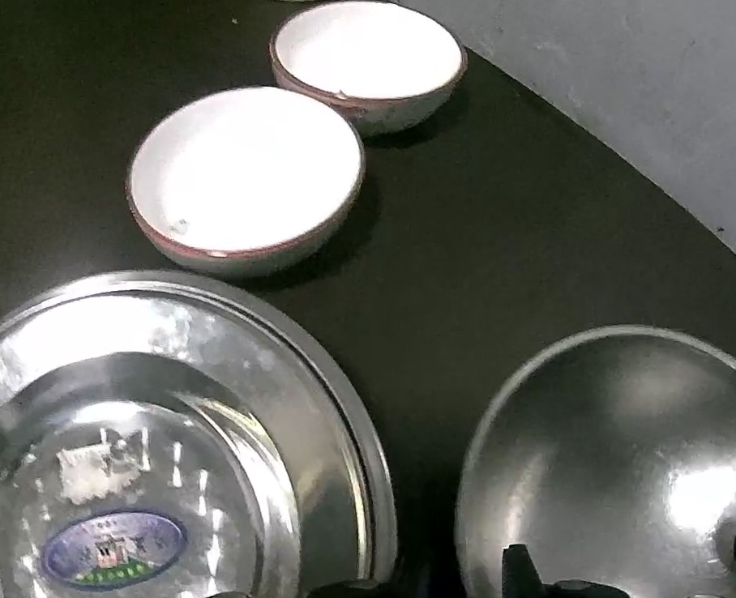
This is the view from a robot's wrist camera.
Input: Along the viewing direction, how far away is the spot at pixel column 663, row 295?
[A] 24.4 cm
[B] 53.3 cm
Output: [A]
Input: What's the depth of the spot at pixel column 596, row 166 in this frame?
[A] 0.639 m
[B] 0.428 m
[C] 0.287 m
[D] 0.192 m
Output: [C]
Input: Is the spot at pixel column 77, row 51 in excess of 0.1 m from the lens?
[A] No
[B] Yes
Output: [B]
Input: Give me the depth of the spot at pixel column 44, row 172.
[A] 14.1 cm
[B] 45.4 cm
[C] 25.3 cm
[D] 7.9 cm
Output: [C]
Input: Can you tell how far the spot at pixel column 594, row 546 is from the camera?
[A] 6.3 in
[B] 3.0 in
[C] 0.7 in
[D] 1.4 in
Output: [A]
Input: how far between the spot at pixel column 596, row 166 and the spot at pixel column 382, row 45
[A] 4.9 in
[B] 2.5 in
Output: [A]
